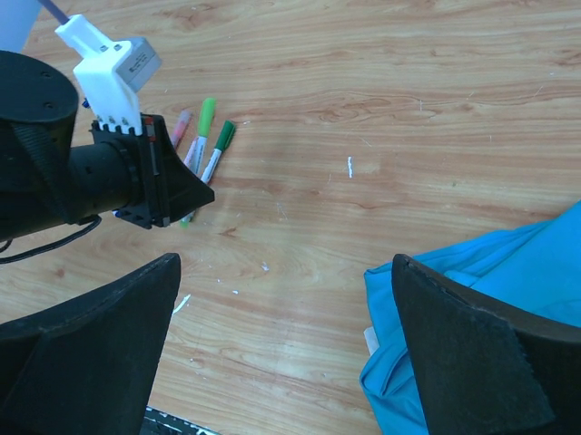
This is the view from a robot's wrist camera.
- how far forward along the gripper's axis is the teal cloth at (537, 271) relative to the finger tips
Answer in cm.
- 5.8 cm
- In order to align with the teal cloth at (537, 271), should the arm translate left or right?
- Right
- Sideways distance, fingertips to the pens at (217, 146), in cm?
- 8.4 cm left
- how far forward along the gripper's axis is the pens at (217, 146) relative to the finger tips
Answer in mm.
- 278 mm
